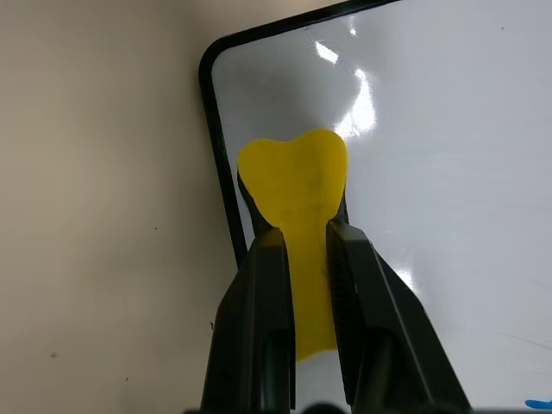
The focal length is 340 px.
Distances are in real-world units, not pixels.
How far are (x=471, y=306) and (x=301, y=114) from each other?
3.62 inches

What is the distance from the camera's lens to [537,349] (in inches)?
4.69

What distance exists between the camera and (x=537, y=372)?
0.394 ft

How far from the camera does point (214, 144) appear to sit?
0.395 ft

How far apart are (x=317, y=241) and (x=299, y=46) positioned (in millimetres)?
67

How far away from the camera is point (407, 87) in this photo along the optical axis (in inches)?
4.62

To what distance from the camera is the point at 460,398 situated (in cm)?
5.7

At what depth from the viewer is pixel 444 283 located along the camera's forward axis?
122 millimetres

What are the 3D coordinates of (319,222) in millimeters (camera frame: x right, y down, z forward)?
(14, 5, 101)

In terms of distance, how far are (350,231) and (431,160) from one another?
51mm

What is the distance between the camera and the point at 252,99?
118 mm

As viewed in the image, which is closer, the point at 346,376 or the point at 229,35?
the point at 346,376

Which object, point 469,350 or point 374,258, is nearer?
point 374,258

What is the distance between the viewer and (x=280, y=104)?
0.388 ft

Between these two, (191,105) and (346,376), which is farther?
(191,105)

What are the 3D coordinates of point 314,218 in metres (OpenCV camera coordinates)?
(0.013, 0.004, 0.101)

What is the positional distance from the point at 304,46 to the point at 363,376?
0.102m

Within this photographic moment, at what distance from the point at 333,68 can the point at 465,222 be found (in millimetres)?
71

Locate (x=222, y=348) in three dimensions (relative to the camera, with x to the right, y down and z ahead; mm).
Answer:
(-9, 26, 61)

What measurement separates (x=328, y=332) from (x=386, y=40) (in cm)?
9.7

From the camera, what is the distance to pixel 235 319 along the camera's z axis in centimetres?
6.5
